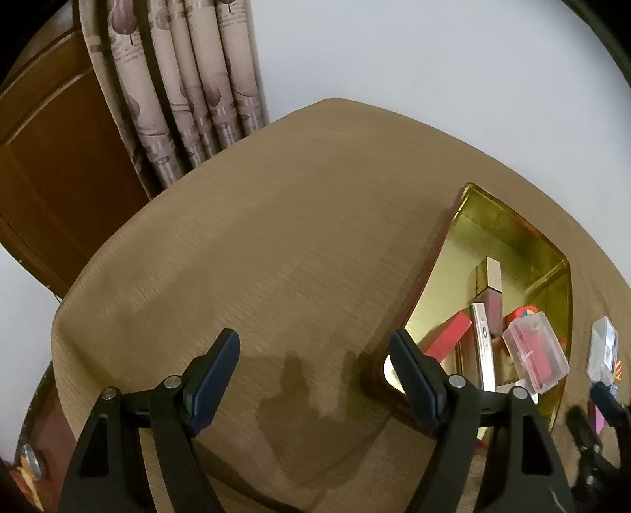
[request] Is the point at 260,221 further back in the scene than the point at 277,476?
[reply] yep
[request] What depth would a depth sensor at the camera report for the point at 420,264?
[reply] Around 223 mm.
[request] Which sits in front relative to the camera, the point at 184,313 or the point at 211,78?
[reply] The point at 184,313, I think.
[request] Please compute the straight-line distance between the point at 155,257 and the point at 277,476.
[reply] That's roughly 244 mm.
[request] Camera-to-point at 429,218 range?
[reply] I'd estimate 258 mm.
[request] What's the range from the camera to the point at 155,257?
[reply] I'd say 229 mm.
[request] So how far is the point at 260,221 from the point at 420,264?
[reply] Just about 171 mm.
